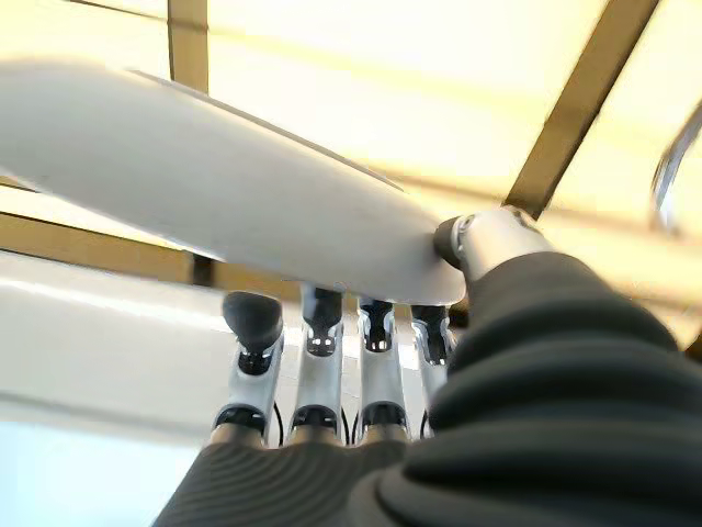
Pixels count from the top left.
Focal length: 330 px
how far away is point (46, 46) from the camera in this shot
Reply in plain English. Roughly 480 mm from the viewpoint.
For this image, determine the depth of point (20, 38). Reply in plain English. Estimated at 478 mm.
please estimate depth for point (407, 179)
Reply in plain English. Looks like 570 mm.
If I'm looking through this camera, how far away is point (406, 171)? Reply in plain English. 564 mm.
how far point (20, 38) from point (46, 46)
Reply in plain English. I'd say 41 mm.
